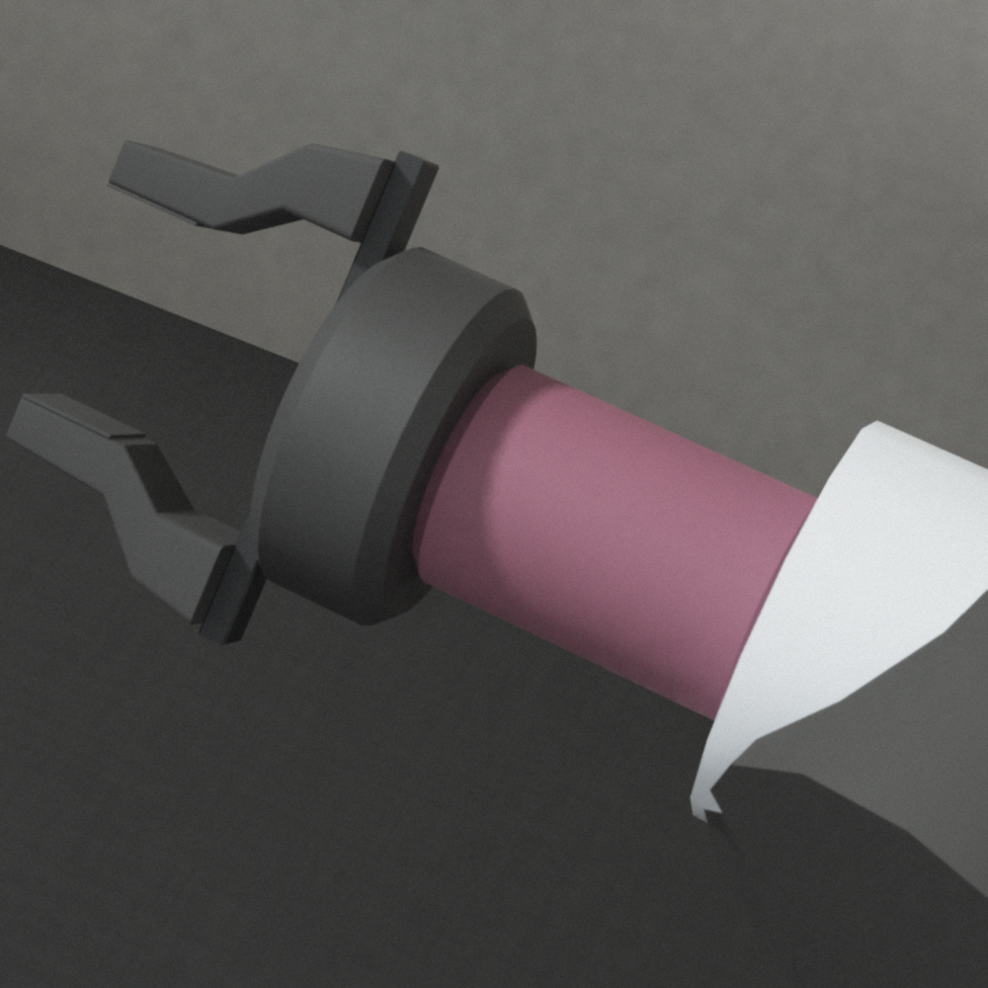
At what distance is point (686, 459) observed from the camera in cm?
50.9

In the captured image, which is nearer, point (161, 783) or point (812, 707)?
point (812, 707)

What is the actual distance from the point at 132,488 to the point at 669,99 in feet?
0.521

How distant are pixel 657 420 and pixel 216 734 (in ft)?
0.475

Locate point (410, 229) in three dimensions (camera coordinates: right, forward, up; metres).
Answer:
(-0.016, 0.535, 0.052)

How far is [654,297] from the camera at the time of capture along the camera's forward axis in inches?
26.69

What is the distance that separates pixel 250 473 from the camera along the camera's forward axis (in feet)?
2.528

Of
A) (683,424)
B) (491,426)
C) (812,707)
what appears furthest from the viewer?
(683,424)

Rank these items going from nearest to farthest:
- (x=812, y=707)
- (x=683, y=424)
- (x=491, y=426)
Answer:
(x=812, y=707)
(x=491, y=426)
(x=683, y=424)

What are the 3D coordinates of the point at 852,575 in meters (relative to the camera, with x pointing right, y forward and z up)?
(0.063, 0.475, -0.014)

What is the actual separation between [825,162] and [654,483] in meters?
0.131

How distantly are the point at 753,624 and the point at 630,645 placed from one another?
2.5cm

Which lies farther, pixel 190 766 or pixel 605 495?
pixel 190 766

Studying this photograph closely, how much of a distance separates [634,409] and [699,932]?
139 mm

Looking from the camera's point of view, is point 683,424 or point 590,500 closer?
point 590,500

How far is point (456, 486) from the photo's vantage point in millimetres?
507

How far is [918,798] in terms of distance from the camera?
1.456 feet

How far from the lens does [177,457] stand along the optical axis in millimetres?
774

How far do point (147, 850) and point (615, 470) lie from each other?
10.06 inches

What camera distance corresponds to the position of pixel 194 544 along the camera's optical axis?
0.533 meters

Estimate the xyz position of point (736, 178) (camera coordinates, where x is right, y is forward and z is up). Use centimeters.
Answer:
(5.6, 62.3, 7.2)

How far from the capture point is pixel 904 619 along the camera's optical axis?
18.56 inches

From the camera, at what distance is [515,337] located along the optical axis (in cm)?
52.5
